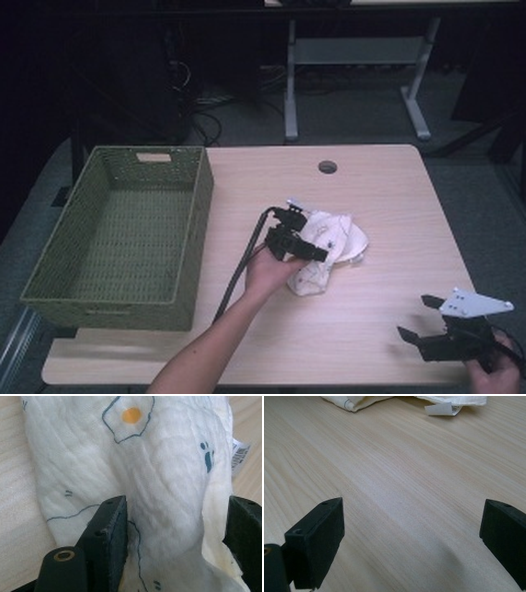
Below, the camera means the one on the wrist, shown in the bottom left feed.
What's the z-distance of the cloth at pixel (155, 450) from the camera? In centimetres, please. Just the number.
8.4
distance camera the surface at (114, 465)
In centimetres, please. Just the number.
9.8
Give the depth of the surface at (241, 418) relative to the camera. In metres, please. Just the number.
0.200
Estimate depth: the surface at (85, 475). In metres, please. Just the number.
0.101
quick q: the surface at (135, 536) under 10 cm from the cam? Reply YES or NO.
YES
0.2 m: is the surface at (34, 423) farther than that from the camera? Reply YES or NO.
NO
